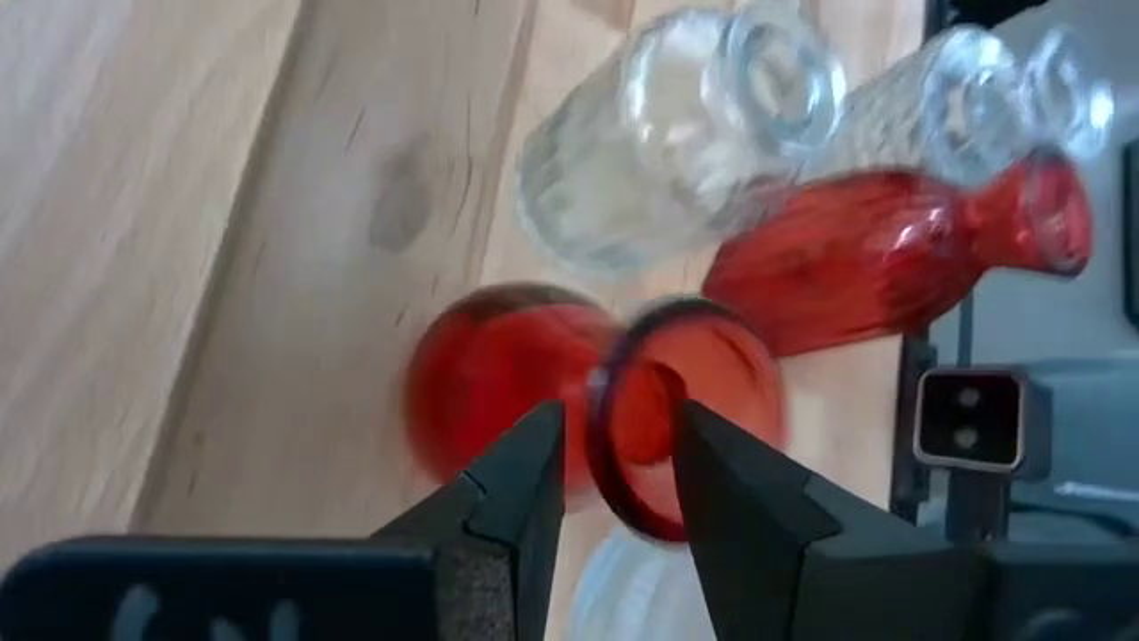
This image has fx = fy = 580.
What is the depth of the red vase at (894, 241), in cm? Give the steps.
Physical span ≈ 5.6 cm
Edge pixels: (881, 170), (911, 331)
Apparent span = √((911 - 881)² + (331 - 170)²) = 164 px
Distance from the camera = focal length · physical span / apparent span = 580 · 5.6 / 164 = 19.8 cm
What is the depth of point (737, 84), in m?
0.126
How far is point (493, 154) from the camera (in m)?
0.200
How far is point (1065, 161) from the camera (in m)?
0.158
